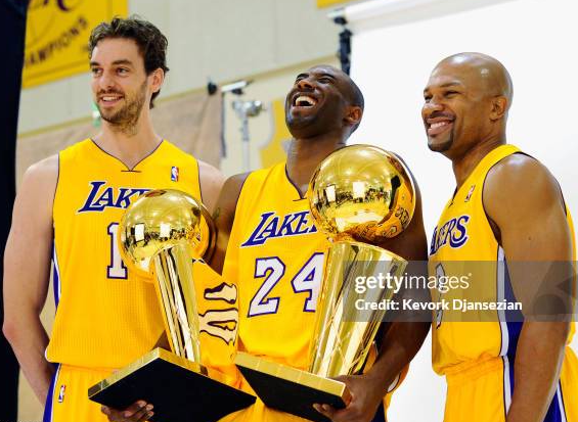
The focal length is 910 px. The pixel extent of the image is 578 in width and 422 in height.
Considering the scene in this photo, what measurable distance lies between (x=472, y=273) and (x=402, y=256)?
22 cm

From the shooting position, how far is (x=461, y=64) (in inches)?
108

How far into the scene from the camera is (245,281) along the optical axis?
2.77m

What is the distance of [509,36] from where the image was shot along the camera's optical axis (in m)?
3.80

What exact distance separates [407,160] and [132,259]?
1.67 m

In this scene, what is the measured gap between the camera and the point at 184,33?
26.2ft

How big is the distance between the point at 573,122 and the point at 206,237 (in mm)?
1593

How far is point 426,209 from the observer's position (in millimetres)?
3816

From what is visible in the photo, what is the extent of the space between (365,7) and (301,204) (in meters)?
1.70

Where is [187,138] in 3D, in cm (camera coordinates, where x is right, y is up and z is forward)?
(-74, 53, 663)

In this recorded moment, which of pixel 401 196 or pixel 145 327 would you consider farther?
pixel 145 327

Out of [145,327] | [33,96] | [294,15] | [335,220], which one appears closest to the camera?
[335,220]

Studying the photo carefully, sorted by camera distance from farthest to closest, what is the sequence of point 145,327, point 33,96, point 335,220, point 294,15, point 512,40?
point 33,96
point 294,15
point 512,40
point 145,327
point 335,220

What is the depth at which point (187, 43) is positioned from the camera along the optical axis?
7.95m

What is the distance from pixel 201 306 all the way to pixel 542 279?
98 cm

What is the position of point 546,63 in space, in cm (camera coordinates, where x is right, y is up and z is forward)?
(104, 59, 366)

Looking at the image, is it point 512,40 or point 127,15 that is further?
point 127,15

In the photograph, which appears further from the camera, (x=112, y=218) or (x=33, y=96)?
(x=33, y=96)

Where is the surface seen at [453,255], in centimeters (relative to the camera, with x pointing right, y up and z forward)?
(46, -13, 254)

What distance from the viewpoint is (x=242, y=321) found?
8.94 ft

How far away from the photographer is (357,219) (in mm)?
2352

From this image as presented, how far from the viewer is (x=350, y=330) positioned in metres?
2.30

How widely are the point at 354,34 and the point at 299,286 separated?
199 centimetres
